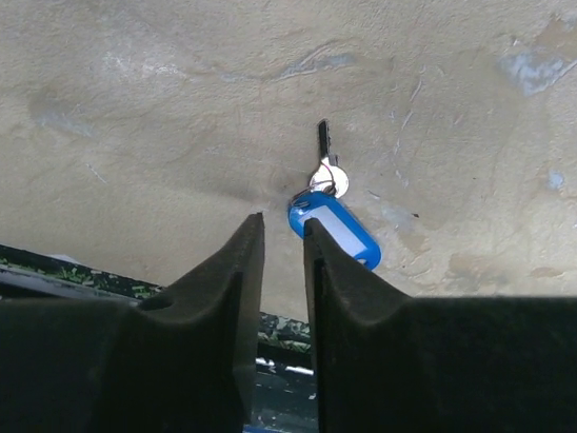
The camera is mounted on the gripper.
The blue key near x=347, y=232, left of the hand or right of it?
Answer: right
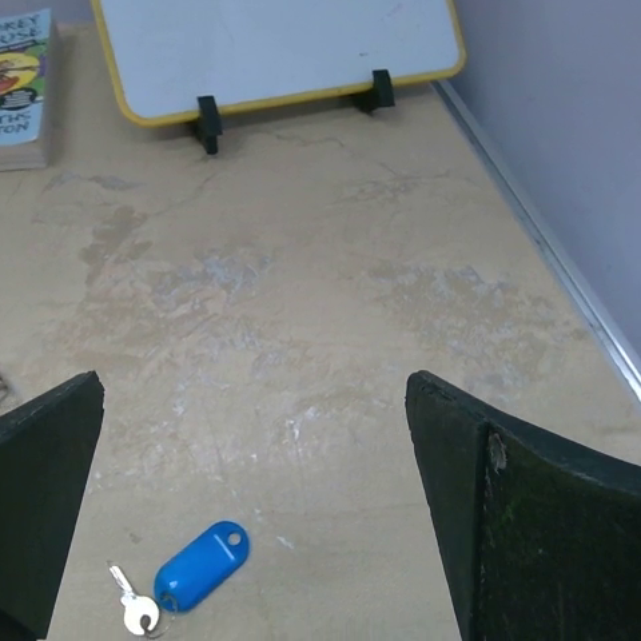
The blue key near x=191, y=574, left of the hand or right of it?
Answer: left
